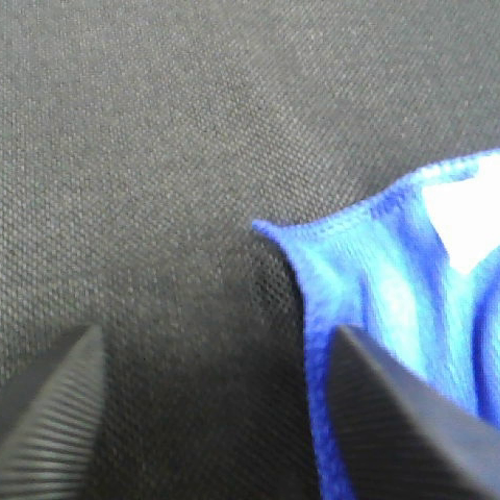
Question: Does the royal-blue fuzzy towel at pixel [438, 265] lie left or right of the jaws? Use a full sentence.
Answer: Aligning the TCP with the royal-blue fuzzy towel at pixel [438, 265] requires a shift to the right.

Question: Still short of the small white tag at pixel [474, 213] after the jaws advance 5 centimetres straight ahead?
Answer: No

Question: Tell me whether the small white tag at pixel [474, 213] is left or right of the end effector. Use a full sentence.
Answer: With the gripper as reference, the small white tag at pixel [474, 213] sits to the right.

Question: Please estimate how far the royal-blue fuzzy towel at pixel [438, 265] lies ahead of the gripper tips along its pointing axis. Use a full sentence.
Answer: Projected onto the approach axis, the distance from the fingertips to the royal-blue fuzzy towel at pixel [438, 265] comes to 1.8 centimetres.

